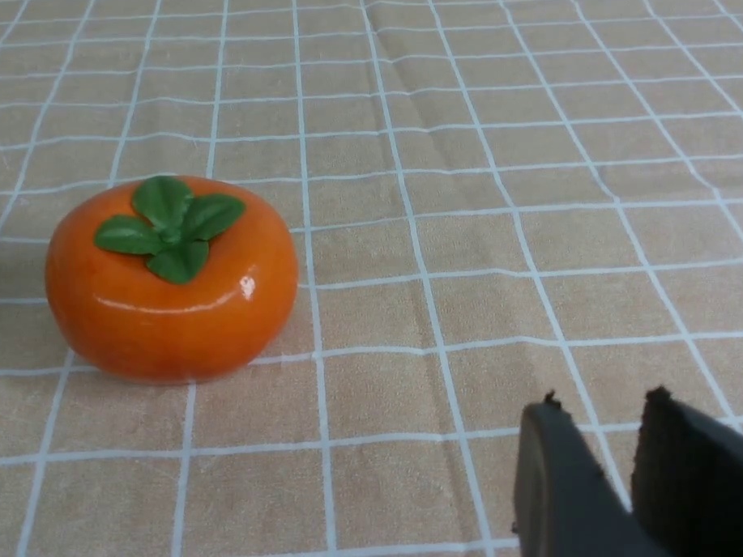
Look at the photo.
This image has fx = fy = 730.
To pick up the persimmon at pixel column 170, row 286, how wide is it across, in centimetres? 8.7
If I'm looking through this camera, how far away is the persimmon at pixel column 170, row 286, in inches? 9.6
